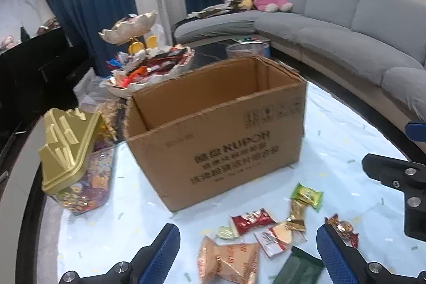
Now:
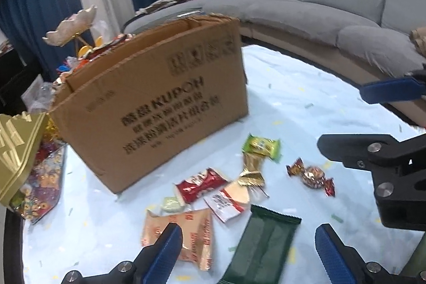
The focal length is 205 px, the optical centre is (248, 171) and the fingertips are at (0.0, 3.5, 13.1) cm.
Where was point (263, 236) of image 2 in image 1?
[297, 272]
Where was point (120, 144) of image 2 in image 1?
[188, 176]
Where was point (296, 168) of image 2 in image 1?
[332, 221]
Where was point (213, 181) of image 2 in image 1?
[265, 221]
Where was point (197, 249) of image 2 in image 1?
[246, 275]
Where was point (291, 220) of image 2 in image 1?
[320, 262]
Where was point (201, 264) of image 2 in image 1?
out of view
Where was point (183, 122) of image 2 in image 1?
[245, 164]
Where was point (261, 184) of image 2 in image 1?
[302, 230]
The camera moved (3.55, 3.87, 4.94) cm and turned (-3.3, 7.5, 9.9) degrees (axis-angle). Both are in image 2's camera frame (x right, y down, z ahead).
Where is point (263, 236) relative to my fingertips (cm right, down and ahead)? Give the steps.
In image 1: (297, 272)
Lens distortion: too large to triangulate
Depth ≈ 19.1 cm
Right of the camera ≈ 1.5 cm
Down from the camera ≈ 6.3 cm
Offset = (right, down, depth) − fingertips = (1.5, 6.3, 19.1) − (0.0, 3.5, 13.1) = (1.5, 2.8, 6.0) cm
Between the fingers? no
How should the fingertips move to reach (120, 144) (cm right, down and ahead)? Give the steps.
In image 1: (188, 176)
Lens distortion: too large to triangulate
Depth ≈ 20.0 cm
Right of the camera ≈ -14.6 cm
Down from the camera ≈ -3.1 cm
Offset = (right, down, depth) − fingertips = (-14.6, -3.1, 20.0) − (0.0, 3.5, 13.1) = (-14.6, -6.6, 6.9) cm
Between the fingers? no
